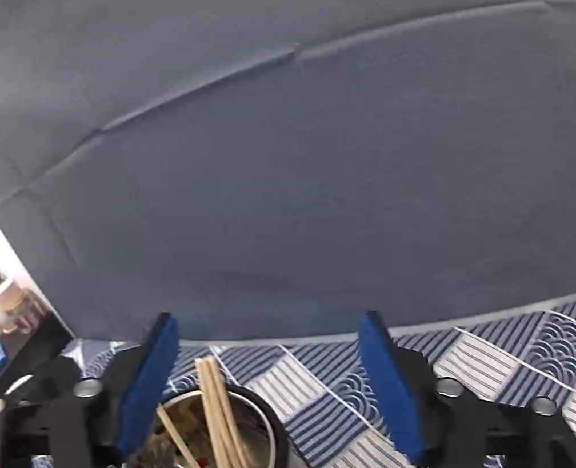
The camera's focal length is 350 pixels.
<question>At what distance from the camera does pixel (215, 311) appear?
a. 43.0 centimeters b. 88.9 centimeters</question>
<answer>a</answer>
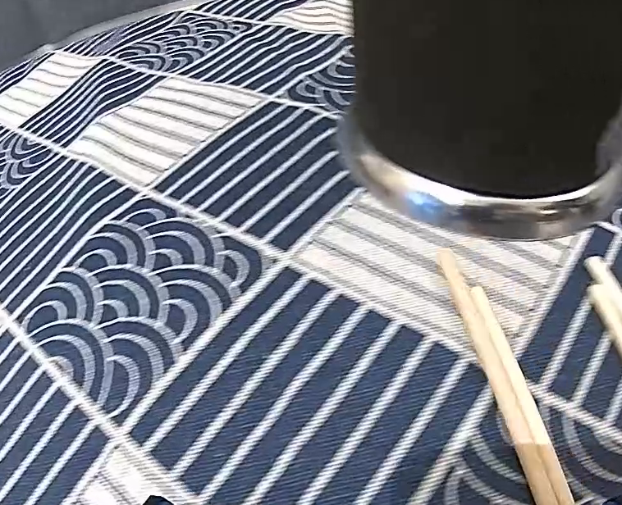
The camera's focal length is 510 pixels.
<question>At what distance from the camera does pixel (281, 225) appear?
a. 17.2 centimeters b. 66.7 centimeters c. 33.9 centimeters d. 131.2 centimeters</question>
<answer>a</answer>
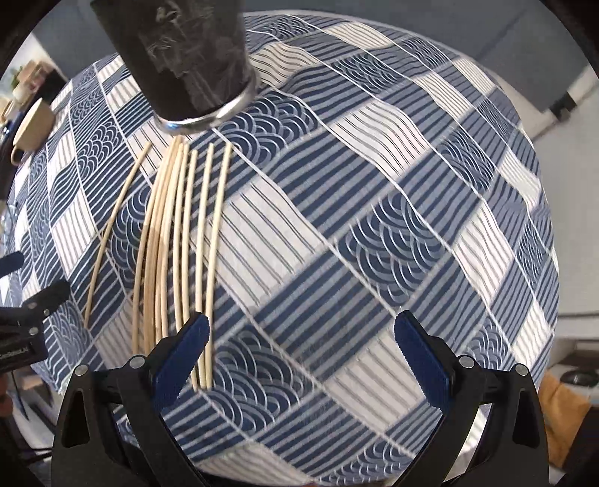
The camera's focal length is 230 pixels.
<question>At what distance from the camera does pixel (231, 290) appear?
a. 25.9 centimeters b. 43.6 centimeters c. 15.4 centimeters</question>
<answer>c</answer>
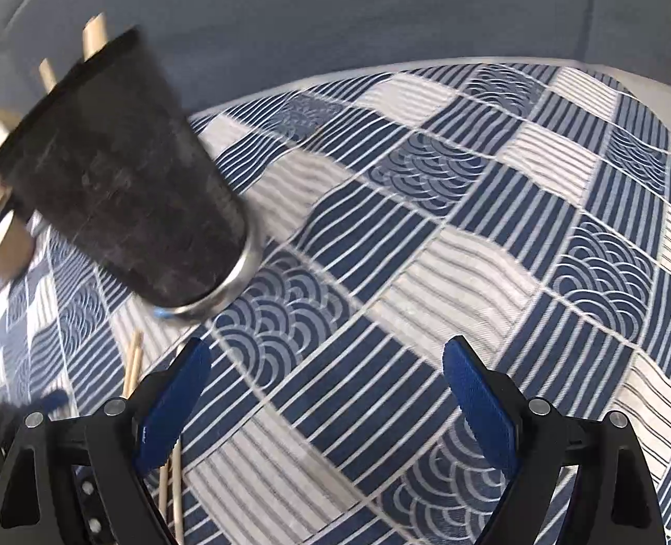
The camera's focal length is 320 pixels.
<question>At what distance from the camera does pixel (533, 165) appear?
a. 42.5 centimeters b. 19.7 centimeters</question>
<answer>b</answer>
